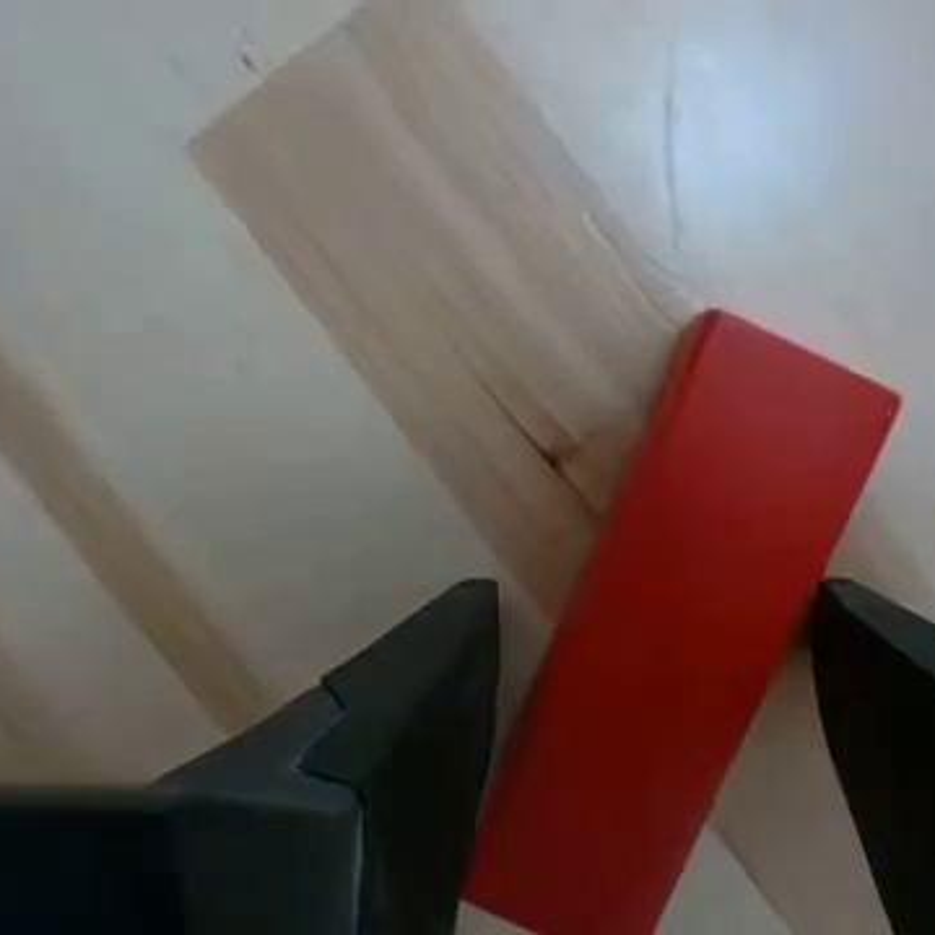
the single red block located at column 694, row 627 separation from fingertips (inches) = 0.5
